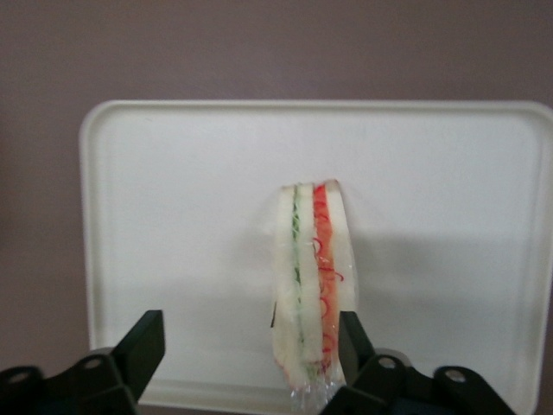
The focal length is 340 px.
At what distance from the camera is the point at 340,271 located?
224 mm

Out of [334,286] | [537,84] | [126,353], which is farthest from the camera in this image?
[537,84]

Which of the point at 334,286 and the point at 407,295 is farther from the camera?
the point at 407,295

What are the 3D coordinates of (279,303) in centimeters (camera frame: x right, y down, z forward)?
(0.0, 6.2, 22.6)

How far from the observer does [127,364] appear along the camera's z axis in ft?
0.376

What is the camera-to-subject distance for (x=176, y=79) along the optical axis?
0.924ft

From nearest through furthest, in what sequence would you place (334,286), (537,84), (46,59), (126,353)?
(126,353)
(334,286)
(537,84)
(46,59)

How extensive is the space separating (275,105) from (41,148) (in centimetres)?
21.4

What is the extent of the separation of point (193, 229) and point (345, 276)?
13.9cm

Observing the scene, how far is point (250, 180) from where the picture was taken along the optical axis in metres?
0.283

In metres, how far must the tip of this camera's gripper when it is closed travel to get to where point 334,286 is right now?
0.076

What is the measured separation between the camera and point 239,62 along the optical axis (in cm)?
27.5

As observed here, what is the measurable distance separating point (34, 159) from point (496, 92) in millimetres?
396

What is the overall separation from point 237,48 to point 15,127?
0.696ft

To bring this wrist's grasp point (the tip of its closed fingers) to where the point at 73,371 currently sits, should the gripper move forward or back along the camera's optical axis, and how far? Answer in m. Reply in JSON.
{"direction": "back", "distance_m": 0.059}

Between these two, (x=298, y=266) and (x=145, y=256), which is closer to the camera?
(x=298, y=266)

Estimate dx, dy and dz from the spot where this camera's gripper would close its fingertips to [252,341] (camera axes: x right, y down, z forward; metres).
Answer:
(-0.011, 0.064, 0.135)

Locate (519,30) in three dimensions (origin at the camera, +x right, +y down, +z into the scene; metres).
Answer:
(0.182, -0.137, 0.253)

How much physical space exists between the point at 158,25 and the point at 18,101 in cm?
14.4

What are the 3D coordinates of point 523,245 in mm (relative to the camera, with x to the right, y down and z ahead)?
(198, 27, 269)

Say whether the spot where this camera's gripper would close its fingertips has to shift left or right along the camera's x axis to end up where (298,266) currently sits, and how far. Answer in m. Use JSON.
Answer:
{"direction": "right", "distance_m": 0.025}

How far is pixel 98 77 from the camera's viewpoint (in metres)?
0.288

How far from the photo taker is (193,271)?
29.6 centimetres

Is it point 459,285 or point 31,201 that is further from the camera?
point 31,201

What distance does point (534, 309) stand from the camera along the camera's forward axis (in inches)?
10.78

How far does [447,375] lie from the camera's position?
0.099 meters

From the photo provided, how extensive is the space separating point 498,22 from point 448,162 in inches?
4.31
